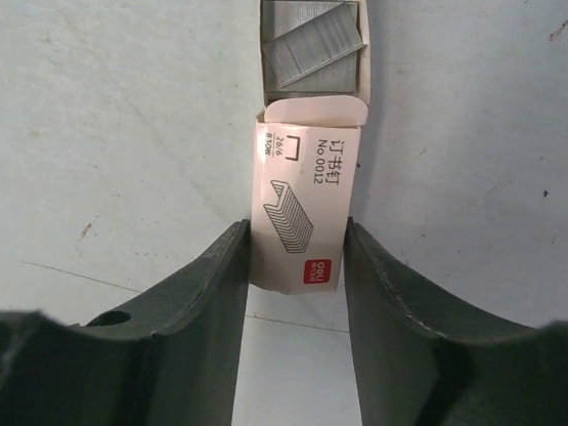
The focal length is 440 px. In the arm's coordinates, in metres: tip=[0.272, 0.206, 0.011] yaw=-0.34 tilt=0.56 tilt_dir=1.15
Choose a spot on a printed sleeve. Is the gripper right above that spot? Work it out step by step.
Printed sleeve: pixel (305, 206)
Going straight down, the gripper lands at: (295, 230)
Error right in the picture ≈ 0.003 m
Error up in the picture ≈ 0.017 m
Picture right, in the arm's axes = (cos(yaw), sin(yaw)) = (cos(-0.34), sin(-0.34)) = (0.943, -0.333)
Picture up, in the arm's axes = (-sin(yaw), cos(yaw)) = (0.333, 0.943)
Move = error right × picture right + error up × picture up = 0.003 × (0.943, -0.333) + 0.017 × (0.333, 0.943) = (0.008, 0.015) m
Target = tip + move = (0.272, 0.206) + (0.008, 0.015) = (0.280, 0.221) m
Length of the move = √(0.008² + 0.015²) = 0.017 m
Lined up (within 0.02 m)? 0.017 < 0.02, so yes
